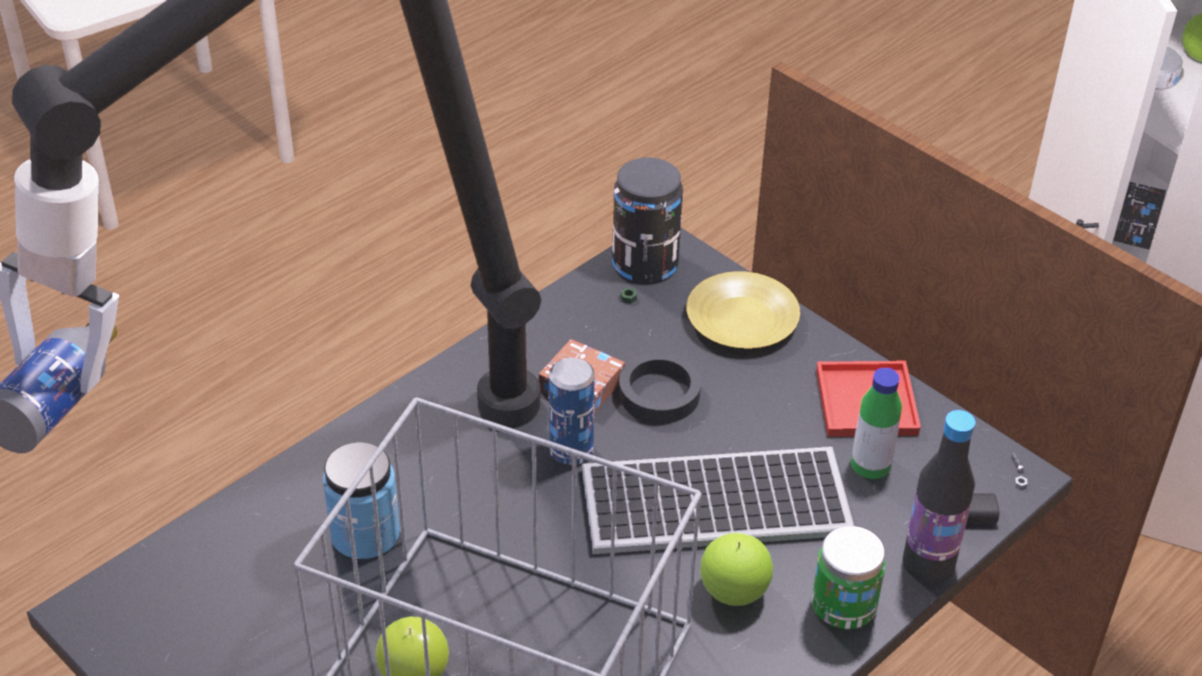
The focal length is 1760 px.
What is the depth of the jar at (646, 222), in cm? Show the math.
Actual size: about 16.4 cm
Endpoints: (643, 282), (650, 158)
Size in pixels = sqrt((650 - 643)^2 + (282 - 158)^2) = 124 px
Depth = focal length * actual size / size in pixels = 1760 * 16.4 / 124 = 232.8 cm
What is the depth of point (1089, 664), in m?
2.602
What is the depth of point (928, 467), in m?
1.893
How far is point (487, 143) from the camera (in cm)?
362.8
